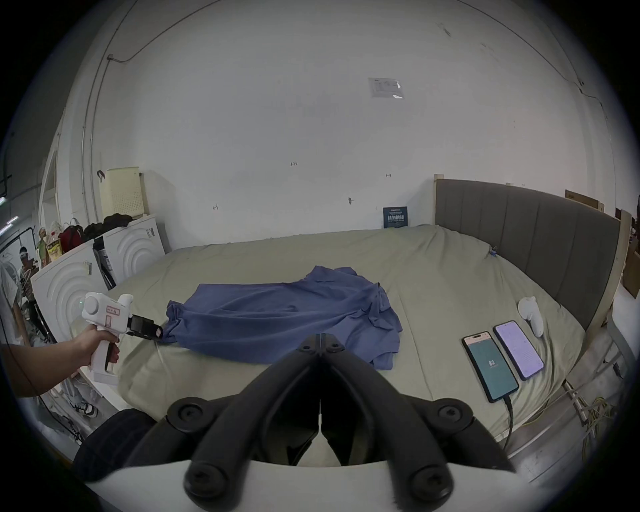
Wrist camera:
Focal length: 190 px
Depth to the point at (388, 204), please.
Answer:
1205 mm or so.
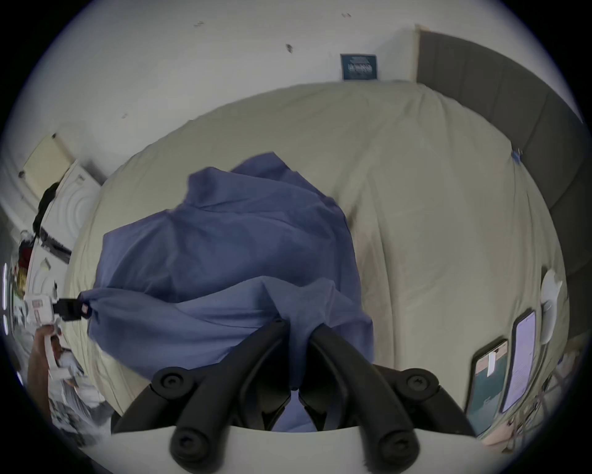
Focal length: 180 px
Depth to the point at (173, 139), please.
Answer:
542 mm or so.
